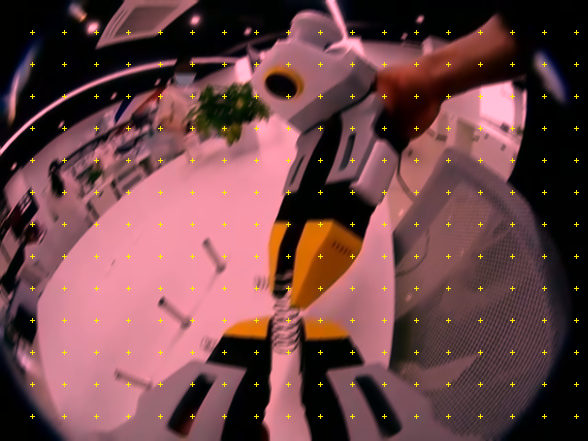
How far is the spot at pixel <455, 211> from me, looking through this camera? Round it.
18 cm
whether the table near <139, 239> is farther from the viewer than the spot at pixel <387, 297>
yep
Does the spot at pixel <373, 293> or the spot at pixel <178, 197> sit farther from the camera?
the spot at pixel <178, 197>
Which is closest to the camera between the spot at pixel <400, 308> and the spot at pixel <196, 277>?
the spot at pixel <400, 308>
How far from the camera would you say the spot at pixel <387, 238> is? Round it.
28 cm
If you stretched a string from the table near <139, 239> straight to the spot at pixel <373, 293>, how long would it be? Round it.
54 cm
